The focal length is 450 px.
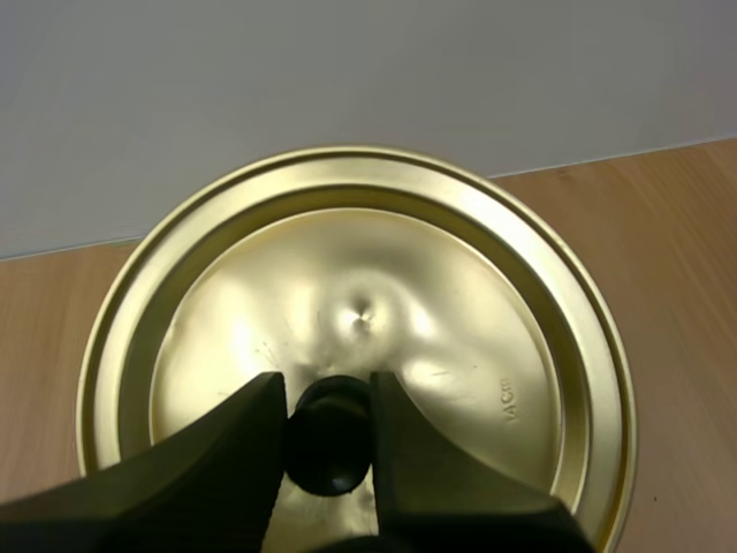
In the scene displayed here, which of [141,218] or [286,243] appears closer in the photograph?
[286,243]

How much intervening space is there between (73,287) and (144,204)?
0.087m

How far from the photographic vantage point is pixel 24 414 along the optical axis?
0.974 ft

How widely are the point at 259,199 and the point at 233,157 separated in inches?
6.94

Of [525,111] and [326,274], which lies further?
[525,111]

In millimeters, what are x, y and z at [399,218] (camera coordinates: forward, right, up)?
(160, 8, 20)

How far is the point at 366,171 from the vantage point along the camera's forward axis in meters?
0.155

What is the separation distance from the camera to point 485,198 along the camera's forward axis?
0.153m

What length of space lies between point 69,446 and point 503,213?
1.001 ft

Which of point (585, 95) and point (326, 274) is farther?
point (585, 95)

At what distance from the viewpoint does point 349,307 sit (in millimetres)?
156

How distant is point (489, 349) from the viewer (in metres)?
0.153

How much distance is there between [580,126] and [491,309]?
25.8 centimetres

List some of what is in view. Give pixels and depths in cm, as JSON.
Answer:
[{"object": "gold lid", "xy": [461, 334], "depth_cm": 15.4}]

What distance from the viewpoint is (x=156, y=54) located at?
0.237 m

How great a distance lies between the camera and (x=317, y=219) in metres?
0.160

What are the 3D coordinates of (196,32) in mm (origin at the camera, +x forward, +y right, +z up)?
(230, -94, 126)

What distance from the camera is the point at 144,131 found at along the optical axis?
279 millimetres
